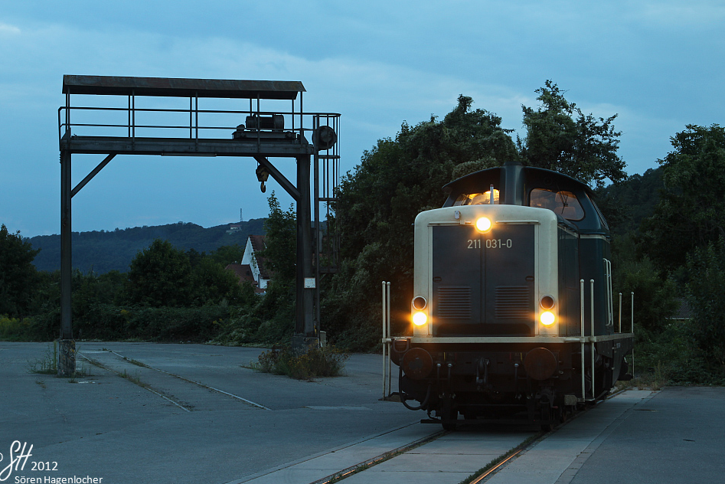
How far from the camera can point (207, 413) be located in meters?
12.9

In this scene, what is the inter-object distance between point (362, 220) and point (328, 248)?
12.7m

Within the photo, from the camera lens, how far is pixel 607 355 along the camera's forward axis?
11.5 meters

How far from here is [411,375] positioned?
9708 millimetres

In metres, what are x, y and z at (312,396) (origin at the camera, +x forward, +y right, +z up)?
(16.06, -1.03, -3.18)

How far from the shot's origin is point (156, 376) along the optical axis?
2083 centimetres

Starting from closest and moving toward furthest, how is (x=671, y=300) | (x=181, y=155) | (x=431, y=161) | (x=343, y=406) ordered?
1. (x=343, y=406)
2. (x=181, y=155)
3. (x=671, y=300)
4. (x=431, y=161)

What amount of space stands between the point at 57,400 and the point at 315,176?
939 cm

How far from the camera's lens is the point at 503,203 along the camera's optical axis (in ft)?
37.5

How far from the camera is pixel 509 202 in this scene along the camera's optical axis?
37.1 feet

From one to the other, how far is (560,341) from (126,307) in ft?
155

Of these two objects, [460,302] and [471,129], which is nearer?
[460,302]

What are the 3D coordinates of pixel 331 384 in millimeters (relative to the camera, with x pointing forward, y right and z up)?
(18822, -740, -3454)

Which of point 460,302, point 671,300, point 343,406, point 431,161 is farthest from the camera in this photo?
point 431,161

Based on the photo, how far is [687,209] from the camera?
36318 mm

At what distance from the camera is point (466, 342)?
32.4ft

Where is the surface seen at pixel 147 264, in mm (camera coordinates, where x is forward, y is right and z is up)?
(55876, -15435, -1619)

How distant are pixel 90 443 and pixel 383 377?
379 centimetres

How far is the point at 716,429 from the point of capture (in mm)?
10923

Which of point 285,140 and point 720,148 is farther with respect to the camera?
point 720,148

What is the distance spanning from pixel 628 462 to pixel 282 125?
1521 cm

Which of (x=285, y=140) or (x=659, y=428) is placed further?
(x=285, y=140)

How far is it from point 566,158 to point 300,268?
16.0 meters
